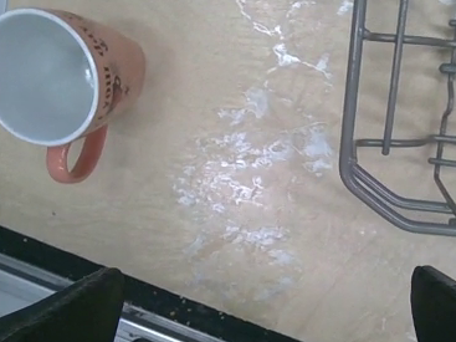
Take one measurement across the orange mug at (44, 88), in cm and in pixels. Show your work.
True size: about 7.3 cm
Edges: (16, 136), (88, 19)
Size in pixels = sqrt((88 - 16)^2 + (136 - 19)^2) = 137 px
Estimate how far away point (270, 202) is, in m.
0.34
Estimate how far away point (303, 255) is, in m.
0.35
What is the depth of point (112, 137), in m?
0.34
